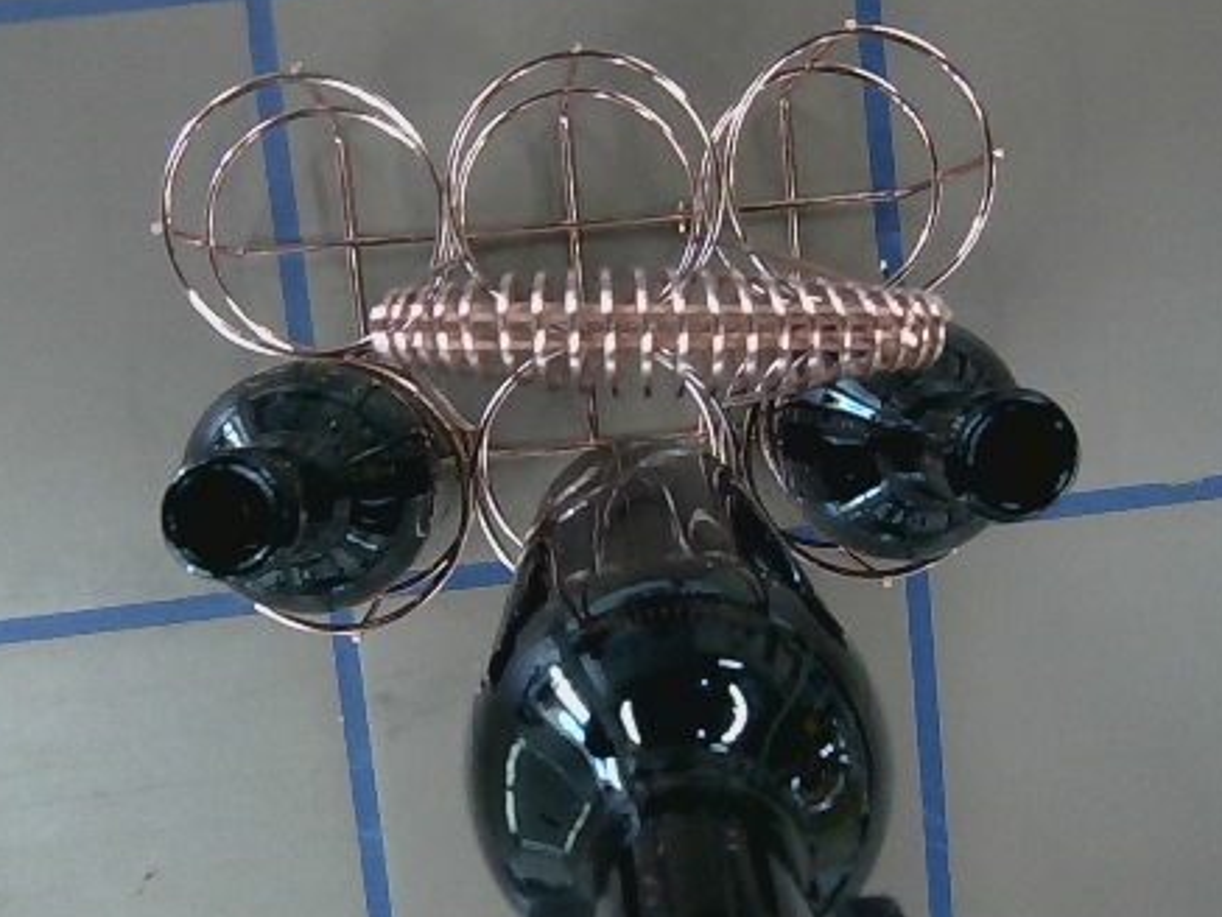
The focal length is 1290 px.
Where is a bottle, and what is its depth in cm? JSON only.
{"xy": [297, 501], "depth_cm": 27.4}
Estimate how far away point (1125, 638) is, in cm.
54.8
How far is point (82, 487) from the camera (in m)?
0.52
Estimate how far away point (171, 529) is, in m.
0.27
